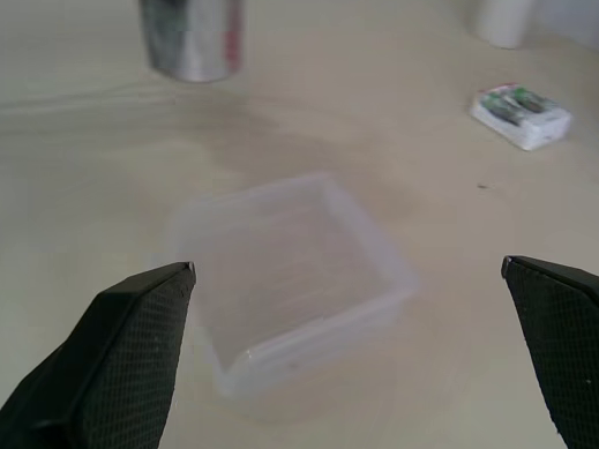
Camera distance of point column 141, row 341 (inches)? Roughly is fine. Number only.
3
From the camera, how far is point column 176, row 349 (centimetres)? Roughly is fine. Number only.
9
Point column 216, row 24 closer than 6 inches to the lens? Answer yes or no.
No
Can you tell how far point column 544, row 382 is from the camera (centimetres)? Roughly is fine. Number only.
8
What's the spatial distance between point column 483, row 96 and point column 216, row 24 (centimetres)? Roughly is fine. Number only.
31
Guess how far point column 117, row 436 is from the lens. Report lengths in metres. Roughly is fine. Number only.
0.06
